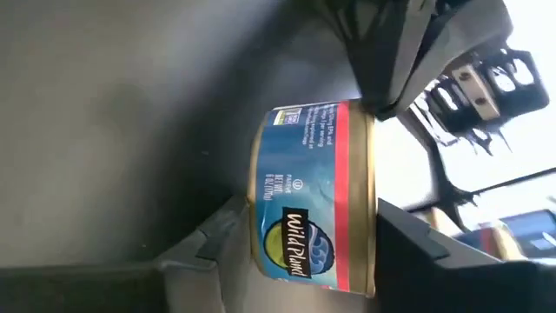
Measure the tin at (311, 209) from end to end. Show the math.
Actual span ≈ 6.5 cm
Endpoints: (309, 283), (315, 104)
Span in pixels = sqrt((315 - 309)^2 + (283 - 104)^2) = 179 px
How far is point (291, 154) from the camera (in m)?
0.095
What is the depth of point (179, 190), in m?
0.136
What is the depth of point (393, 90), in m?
0.091
